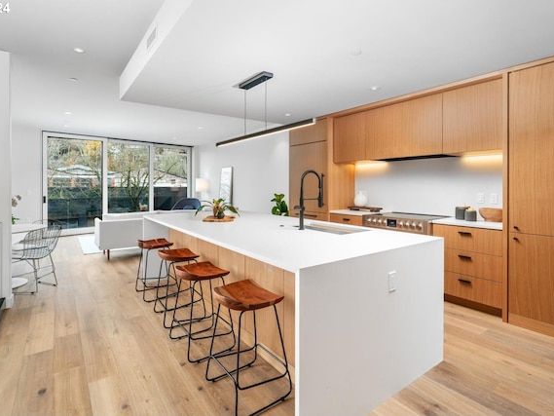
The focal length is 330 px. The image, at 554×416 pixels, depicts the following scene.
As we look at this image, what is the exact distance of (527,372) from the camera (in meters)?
2.21

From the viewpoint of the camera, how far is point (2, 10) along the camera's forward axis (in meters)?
2.40

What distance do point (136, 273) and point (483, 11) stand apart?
15.2ft

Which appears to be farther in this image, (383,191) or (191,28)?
(383,191)

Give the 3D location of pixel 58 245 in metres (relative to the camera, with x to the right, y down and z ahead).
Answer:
(-4.45, 0.76, 6.66)

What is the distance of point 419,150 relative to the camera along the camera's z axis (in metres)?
3.79

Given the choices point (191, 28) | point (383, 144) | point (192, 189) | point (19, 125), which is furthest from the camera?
point (192, 189)

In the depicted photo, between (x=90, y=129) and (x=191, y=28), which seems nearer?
(x=191, y=28)

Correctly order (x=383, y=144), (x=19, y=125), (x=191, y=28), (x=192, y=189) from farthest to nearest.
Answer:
1. (x=192, y=189)
2. (x=19, y=125)
3. (x=383, y=144)
4. (x=191, y=28)

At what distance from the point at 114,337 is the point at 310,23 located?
2.80 metres

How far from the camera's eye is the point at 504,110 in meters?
2.98

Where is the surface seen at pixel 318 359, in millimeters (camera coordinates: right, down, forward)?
(199, 719, 1555)

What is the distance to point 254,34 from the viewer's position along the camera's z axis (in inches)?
89.7

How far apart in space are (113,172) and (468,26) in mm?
8374

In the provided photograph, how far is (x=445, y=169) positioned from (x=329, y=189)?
5.02 feet

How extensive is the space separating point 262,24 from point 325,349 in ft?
6.54

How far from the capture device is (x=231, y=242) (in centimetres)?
211

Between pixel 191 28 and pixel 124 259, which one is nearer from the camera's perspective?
pixel 191 28

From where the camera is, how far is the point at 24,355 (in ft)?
7.86

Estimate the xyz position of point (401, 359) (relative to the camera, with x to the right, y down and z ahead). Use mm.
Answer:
(754, 914, 1977)

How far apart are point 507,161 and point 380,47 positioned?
1.61m

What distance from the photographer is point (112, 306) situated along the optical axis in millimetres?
3352

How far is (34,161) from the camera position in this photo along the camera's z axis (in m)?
7.40
